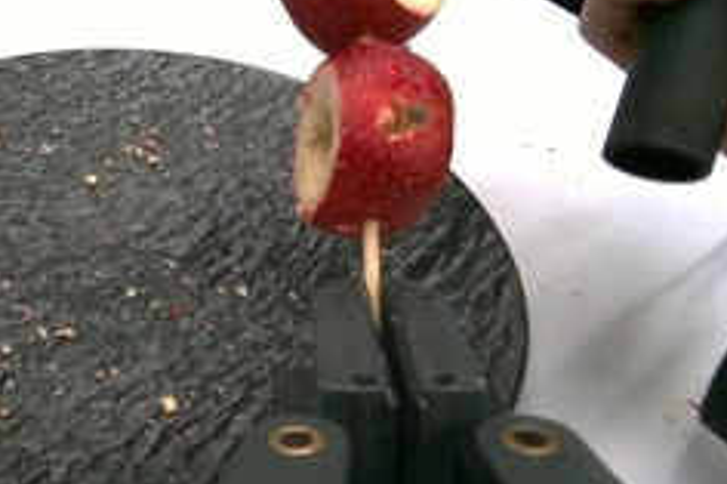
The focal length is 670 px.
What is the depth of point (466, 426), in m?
0.076
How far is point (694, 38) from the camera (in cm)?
14.4
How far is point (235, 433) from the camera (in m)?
0.162
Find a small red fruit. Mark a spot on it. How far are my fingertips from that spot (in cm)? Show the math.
Where the fingertips would meet: pixel (362, 340), depth ≈ 11.4 cm
Small red fruit: pixel (374, 134), depth ≈ 9.0 cm
Ahead = object depth - fingertip depth = 9.0 - 11.4 = -2.4 cm
Right of the fingertips ≈ 0.0 cm
Down from the fingertips ≈ -2.9 cm
Distance = √(ahead² + right² + down²) = √((-2.4)² + 0.0² + (-2.9)²) = 3.8 cm
